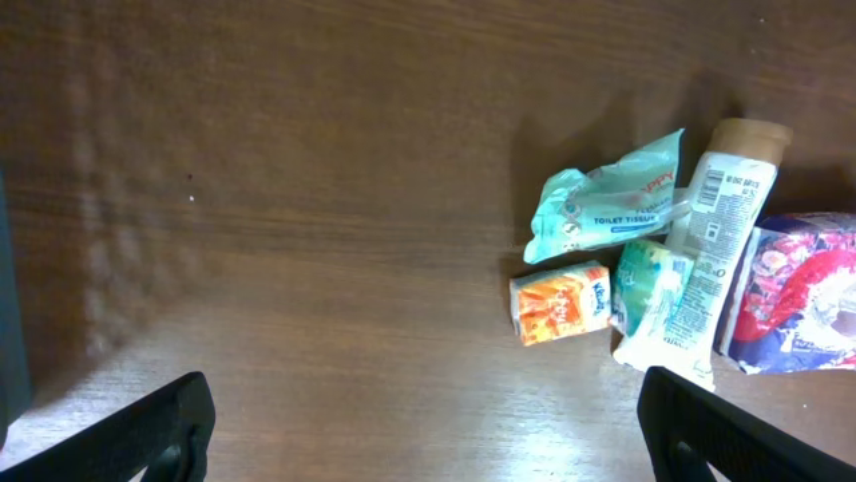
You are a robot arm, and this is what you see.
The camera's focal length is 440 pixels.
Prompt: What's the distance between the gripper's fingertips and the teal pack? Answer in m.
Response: 0.255 metres

